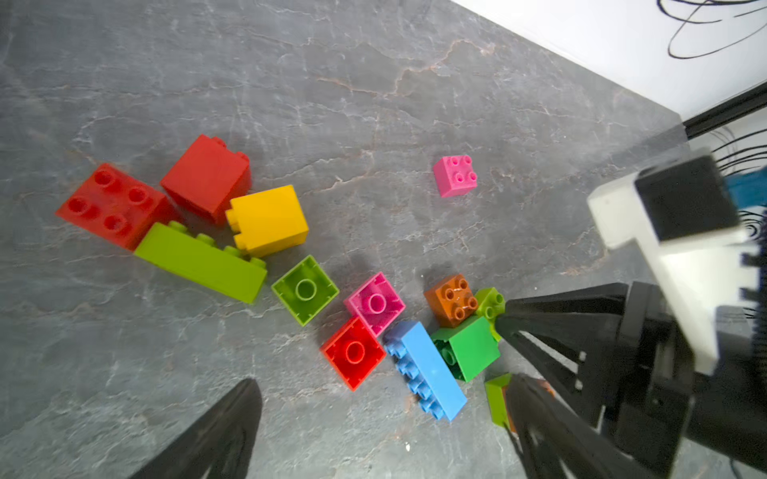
Horizontally, the lime base brick at (305, 290) is offset from the gripper to the left.
Ignoring sideways offset, the lime base brick at (305, 290) is ahead of the fingertips along the gripper's pointing direction by 0.084 meters.
The Euclidean distance from the gripper fingertips to the lego at (116, 206) is 0.158 meters.
